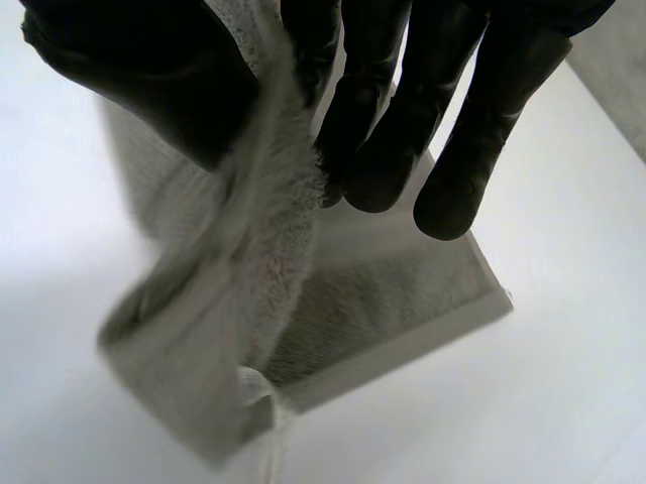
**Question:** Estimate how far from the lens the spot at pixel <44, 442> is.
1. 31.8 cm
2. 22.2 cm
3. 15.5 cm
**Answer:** 2. 22.2 cm

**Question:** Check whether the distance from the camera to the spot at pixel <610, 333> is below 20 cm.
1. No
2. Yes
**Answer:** 1. No

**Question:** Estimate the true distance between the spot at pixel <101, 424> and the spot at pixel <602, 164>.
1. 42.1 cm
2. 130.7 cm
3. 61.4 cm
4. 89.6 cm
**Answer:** 3. 61.4 cm

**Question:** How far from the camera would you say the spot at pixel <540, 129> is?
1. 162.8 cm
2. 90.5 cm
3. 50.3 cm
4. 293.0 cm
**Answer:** 3. 50.3 cm

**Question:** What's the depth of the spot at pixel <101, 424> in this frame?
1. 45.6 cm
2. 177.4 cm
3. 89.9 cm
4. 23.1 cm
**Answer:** 4. 23.1 cm

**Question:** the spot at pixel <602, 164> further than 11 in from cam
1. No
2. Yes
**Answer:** 2. Yes

